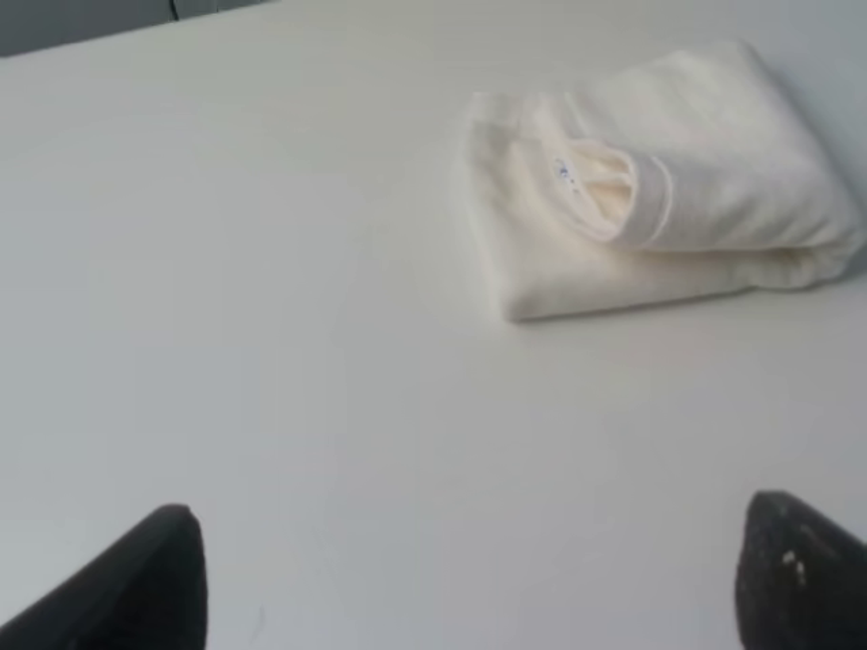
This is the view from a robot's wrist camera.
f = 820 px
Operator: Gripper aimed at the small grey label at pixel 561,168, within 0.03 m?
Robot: no
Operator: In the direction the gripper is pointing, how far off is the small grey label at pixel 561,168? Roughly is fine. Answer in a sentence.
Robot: In the gripper's forward direction, the gap from the tips to the small grey label at pixel 561,168 measures 40 cm.
